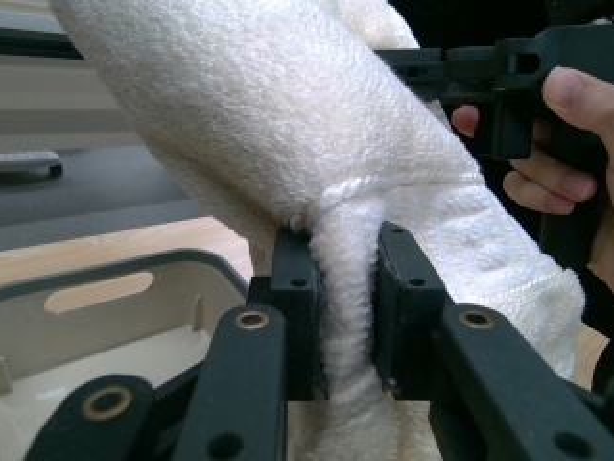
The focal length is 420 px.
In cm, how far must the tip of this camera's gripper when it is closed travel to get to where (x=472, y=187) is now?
5.3

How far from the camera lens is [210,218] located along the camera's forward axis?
0.595 metres

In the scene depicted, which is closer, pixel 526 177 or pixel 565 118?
pixel 565 118

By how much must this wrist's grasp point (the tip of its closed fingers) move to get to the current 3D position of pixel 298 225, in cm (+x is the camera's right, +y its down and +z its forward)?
(-1.0, -0.8, -1.6)

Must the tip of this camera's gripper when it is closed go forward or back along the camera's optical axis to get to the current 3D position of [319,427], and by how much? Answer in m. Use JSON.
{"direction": "back", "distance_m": 0.024}

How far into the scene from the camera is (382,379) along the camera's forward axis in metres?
0.088

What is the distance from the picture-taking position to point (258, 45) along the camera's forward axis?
100 millimetres

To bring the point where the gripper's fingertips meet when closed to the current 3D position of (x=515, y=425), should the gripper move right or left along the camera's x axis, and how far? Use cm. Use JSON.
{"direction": "right", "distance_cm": 1.7}

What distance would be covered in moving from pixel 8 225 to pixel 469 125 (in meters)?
1.603

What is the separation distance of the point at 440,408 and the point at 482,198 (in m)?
0.078

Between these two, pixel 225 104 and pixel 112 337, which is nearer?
pixel 225 104

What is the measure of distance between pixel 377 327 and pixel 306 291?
0.076 ft

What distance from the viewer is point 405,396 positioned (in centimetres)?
8.4

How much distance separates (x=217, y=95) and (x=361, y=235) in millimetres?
49

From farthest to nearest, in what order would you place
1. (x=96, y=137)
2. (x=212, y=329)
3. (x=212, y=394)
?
(x=96, y=137), (x=212, y=329), (x=212, y=394)

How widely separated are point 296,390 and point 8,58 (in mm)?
1367

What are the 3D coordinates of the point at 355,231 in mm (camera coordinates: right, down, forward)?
(11, 0, 94)

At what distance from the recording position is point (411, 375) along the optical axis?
0.082 metres

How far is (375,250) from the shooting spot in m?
0.096

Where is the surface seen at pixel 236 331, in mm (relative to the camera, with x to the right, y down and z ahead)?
(-11, 16, 67)

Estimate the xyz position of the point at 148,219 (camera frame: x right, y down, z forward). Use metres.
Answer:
(-0.615, -0.041, 1.594)

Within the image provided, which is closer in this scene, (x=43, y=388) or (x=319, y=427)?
(x=319, y=427)

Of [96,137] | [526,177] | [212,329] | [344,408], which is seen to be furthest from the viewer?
[96,137]

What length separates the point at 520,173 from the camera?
22.5 centimetres

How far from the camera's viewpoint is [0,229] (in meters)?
1.364

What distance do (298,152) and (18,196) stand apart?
1.825m

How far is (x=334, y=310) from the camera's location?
8.9 centimetres
